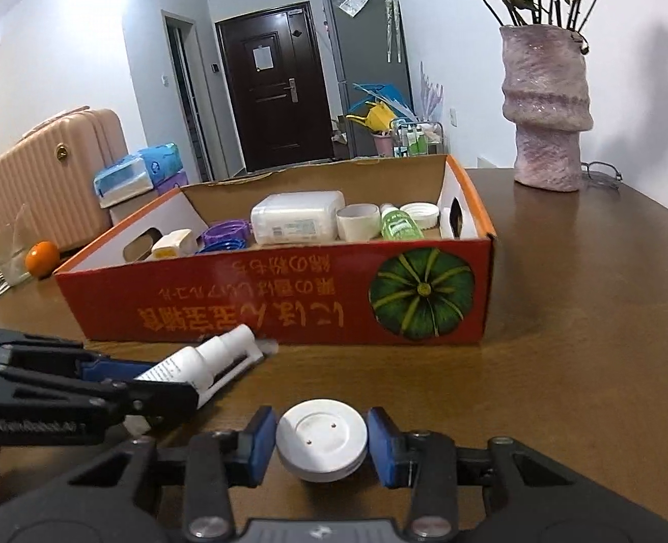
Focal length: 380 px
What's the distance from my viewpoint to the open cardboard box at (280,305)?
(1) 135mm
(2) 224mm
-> 2
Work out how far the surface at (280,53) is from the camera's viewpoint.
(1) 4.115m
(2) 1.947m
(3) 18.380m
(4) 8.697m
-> 1
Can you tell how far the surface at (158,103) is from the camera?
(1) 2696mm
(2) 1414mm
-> 1
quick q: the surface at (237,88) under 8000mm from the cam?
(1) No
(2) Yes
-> 2
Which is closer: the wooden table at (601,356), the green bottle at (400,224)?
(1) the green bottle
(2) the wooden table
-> 2
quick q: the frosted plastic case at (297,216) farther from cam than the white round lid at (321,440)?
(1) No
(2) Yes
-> 2
